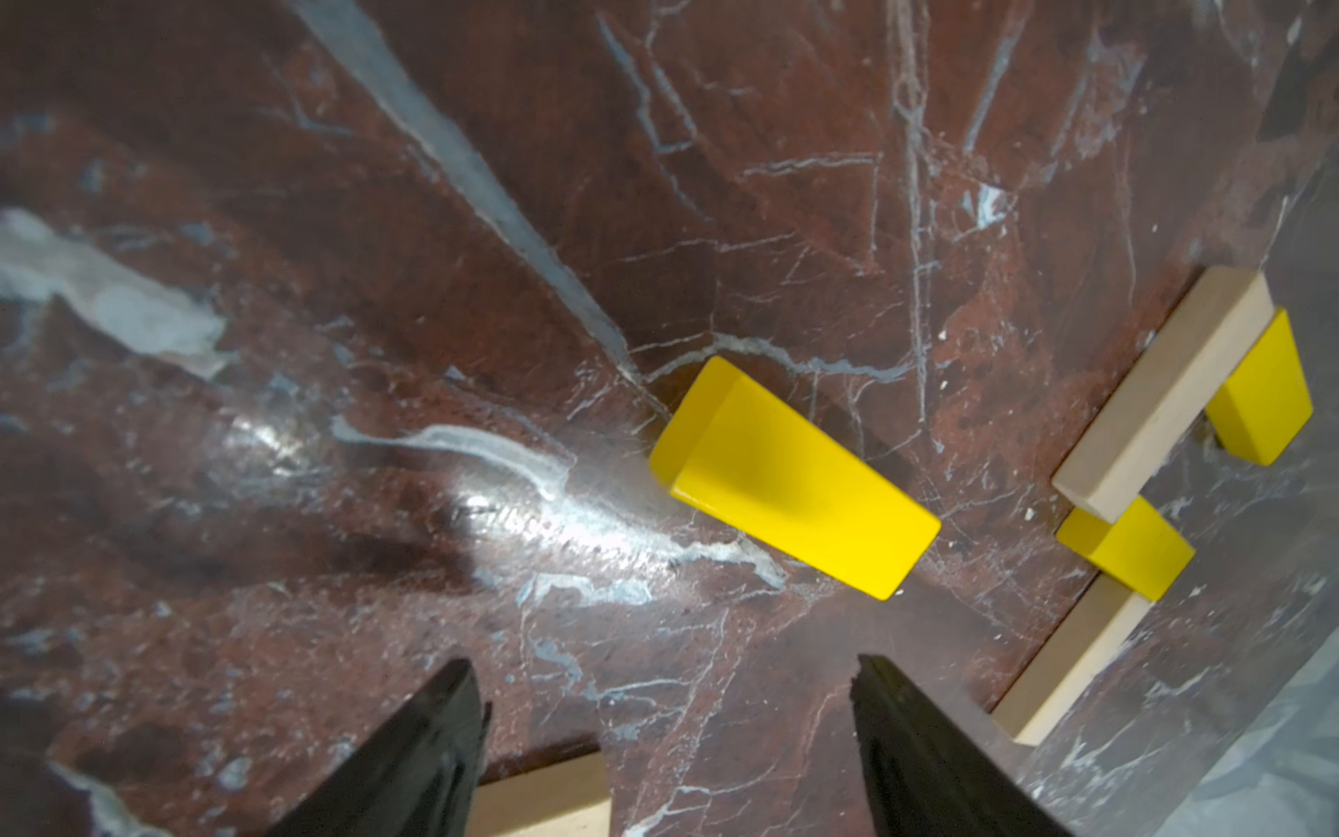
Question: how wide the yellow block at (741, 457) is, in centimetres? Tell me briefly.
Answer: The yellow block at (741, 457) is approximately 2.9 cm in width.

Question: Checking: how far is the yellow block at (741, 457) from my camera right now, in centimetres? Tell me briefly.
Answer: The yellow block at (741, 457) is at a depth of 10.5 cm.

